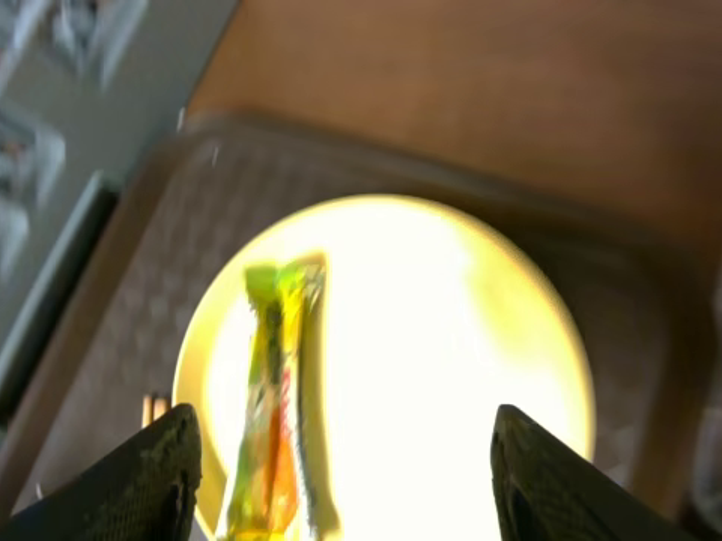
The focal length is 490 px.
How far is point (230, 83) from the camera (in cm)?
30.1
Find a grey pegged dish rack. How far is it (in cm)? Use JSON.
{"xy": [24, 90], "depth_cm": 21.5}
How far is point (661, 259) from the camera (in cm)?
22.0
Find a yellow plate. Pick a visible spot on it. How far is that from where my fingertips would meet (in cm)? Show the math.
Where the fingertips would meet: pixel (339, 447), depth ≈ 9.5 cm
Yellow plate: pixel (445, 340), depth ≈ 22.5 cm
Ahead = object depth - fingertip depth = 22.5 - 9.5 = 13.0 cm
Right of the fingertips ≈ 4.9 cm
Down from the fingertips ≈ -0.2 cm
Distance = sqrt(ahead^2 + right^2 + down^2) = sqrt(13.0^2 + 4.9^2 + (-0.2)^2) = 13.9 cm
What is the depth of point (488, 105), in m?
0.258
